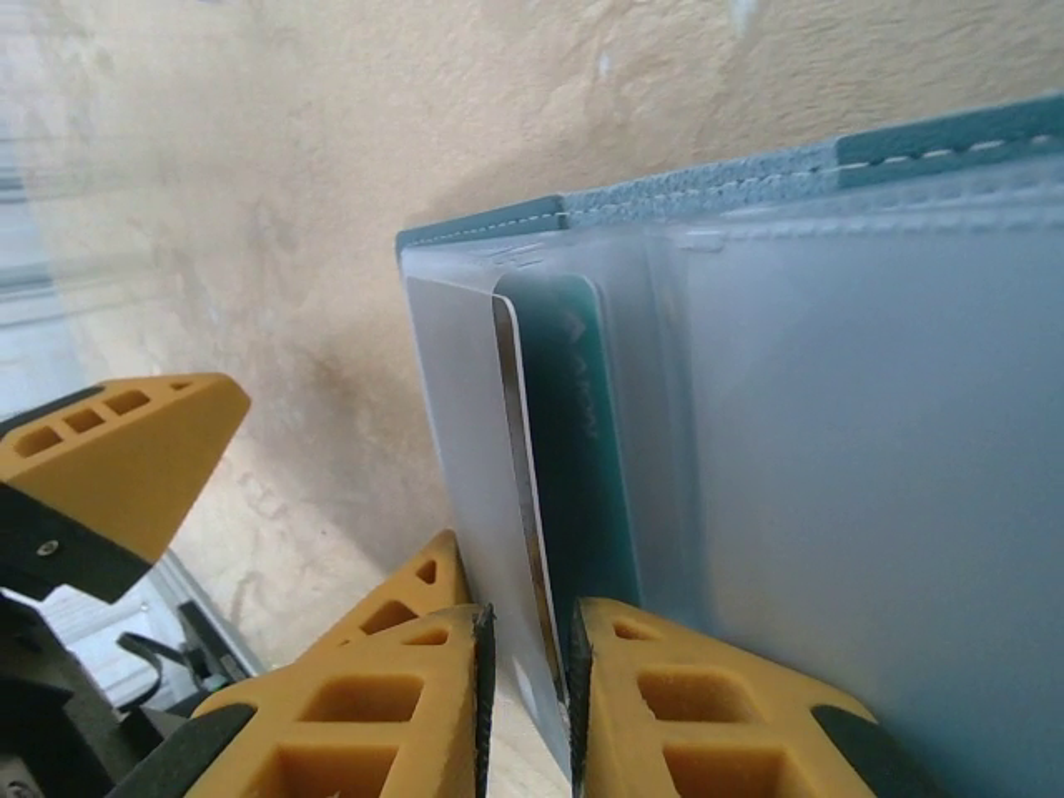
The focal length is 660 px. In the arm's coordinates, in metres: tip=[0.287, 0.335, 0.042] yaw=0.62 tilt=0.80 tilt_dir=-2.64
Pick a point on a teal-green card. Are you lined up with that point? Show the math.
Teal-green card: pixel (574, 433)
Going straight down, the gripper lands at: (620, 571)
Gap right in the picture ≈ -0.009 m
Gap up in the picture ≈ 0.022 m
Picture right, in the arm's axes = (cos(yaw), sin(yaw)) = (cos(0.62), sin(0.62)) = (0.814, 0.581)
Picture up, in the arm's axes = (-sin(yaw), cos(yaw)) = (-0.581, 0.814)
Move = gap right × picture right + gap up × picture up = -0.009 × (0.814, 0.581) + 0.022 × (-0.581, 0.814) = (-0.020, 0.013) m
Goal = tip + move = (0.287, 0.335) + (-0.020, 0.013) = (0.267, 0.348) m
Length of the move = √((-0.020)² + 0.013²) = 0.024 m
Lined up (within 0.02 m)? 0.024 ≥ 0.02, so no
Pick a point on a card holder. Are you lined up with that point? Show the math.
Card holder: pixel (931, 142)
Going straight down, the gripper lands at: (620, 571)
Gap right in the picture ≈ 0.031 m
Gap up in the picture ≈ 0.065 m
Picture right, in the arm's axes = (cos(yaw), sin(yaw)) = (cos(0.62), sin(0.62)) = (0.814, 0.581)
Picture up, in the arm's axes = (-sin(yaw), cos(yaw)) = (-0.581, 0.814)
Move = gap right × picture right + gap up × picture up = 0.031 × (0.814, 0.581) + 0.065 × (-0.581, 0.814) = (-0.013, 0.071) m
Goal = tip + move = (0.287, 0.335) + (-0.013, 0.071) = (0.274, 0.406) m
Length of the move = √((-0.013)² + 0.071²) = 0.072 m
Lined up (within 0.02 m)? 0.072 ≥ 0.02, so no
